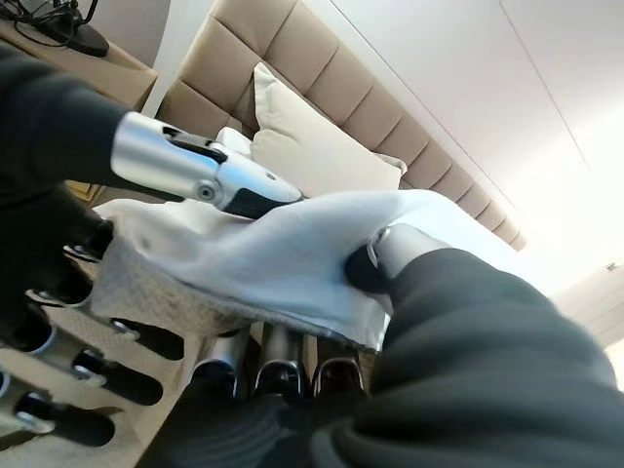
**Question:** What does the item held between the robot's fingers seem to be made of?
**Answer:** It seems to be made of soft cloth.

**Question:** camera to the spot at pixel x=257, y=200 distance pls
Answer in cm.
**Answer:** 9.1 cm.

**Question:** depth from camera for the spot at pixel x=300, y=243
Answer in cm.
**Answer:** 9.3 cm.

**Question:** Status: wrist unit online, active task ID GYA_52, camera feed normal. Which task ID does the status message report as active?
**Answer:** The active task ID is GYA_52.

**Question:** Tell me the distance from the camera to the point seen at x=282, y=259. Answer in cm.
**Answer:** 9.4 cm.

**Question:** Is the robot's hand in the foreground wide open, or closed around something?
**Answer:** It is closed around some pale fabric.

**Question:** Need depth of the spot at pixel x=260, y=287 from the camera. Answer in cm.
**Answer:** 9.5 cm.

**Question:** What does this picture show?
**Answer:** A robotic hand with black and silver fingers holds a piece of pale fabric in front of a padded beige headboard and a light-coloured pillow.

